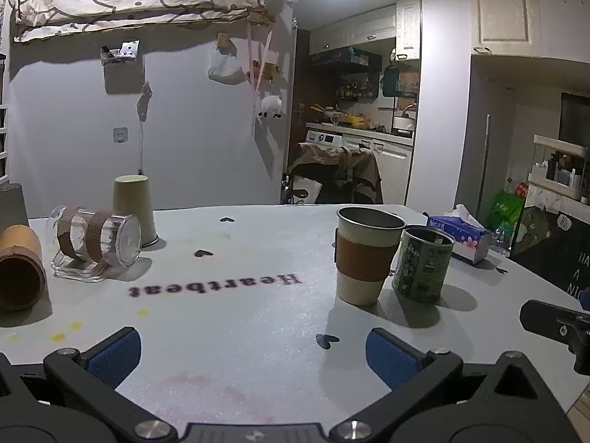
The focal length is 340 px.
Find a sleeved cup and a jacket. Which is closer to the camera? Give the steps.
Sleeved cup: at (366, 260), depth ≈ 36.4 cm
Jacket: at (339, 173), depth ≈ 141.2 cm
Depths: 36.4 < 141.2
Closer: sleeved cup
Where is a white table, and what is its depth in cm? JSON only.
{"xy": [245, 328], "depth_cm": 33.8}
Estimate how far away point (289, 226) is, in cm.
65.0
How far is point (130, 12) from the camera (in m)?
0.931
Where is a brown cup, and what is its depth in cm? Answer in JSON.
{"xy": [17, 269], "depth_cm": 33.7}
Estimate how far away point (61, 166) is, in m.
1.105
